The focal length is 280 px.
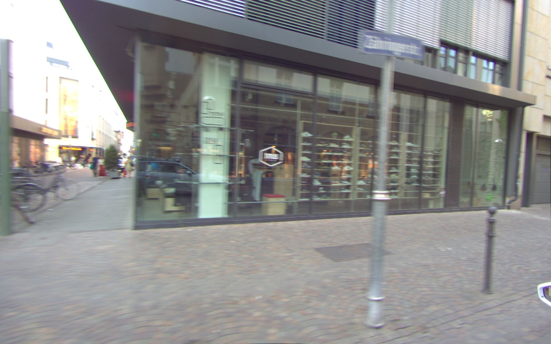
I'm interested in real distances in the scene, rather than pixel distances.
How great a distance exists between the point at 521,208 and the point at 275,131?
1352 centimetres

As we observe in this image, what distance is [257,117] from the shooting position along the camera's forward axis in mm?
17207

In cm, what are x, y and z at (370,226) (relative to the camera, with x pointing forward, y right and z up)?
(670, 219, -120)

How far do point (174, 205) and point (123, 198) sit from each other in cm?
456

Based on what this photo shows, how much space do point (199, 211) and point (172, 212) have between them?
1003mm

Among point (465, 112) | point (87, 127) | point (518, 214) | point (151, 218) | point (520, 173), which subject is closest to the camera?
point (151, 218)

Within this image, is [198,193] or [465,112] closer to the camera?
[198,193]

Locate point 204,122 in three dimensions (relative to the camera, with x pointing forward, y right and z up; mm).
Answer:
(6417, -1655, 1133)

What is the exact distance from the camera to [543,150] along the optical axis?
13593 mm

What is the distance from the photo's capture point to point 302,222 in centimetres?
689

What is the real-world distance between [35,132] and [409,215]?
37860 millimetres

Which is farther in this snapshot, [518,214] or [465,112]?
[465,112]

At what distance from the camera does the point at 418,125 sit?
10.6 meters

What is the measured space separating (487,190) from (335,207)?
23.4ft

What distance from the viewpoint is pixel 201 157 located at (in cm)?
652

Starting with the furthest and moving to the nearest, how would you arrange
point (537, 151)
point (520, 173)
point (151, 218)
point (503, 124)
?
1. point (537, 151)
2. point (520, 173)
3. point (503, 124)
4. point (151, 218)

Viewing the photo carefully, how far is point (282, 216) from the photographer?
22.9ft

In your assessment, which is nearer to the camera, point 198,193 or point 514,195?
point 198,193

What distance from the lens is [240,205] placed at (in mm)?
7220

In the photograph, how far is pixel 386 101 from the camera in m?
2.61

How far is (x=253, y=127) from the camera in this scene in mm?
17091

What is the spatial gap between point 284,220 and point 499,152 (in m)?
9.89

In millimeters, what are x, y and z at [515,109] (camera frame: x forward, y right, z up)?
(10949, 9215, 2396)
